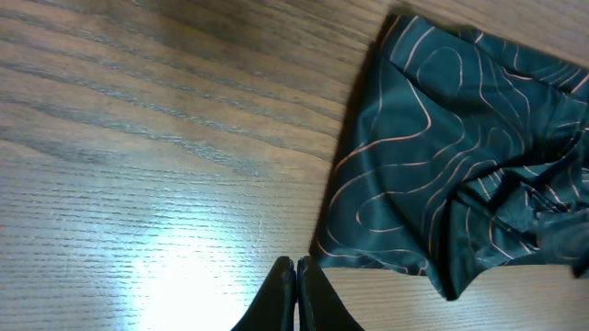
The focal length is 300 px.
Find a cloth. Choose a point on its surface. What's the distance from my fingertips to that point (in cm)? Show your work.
Where the fingertips would meet: at (293, 271), depth: about 9.5 cm
Cloth: at (456, 196), depth: about 24.3 cm
Forward = object depth - fingertip depth = 24.3 - 9.5 = 14.8 cm
Right of the fingertips: about 13.2 cm
Down from the fingertips: about -0.9 cm
Distance = sqrt(forward^2 + right^2 + down^2) = sqrt(14.8^2 + 13.2^2 + (-0.9)^2) = 19.9 cm
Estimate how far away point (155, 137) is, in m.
0.16
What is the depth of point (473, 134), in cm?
22.7
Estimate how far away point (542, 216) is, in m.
0.28
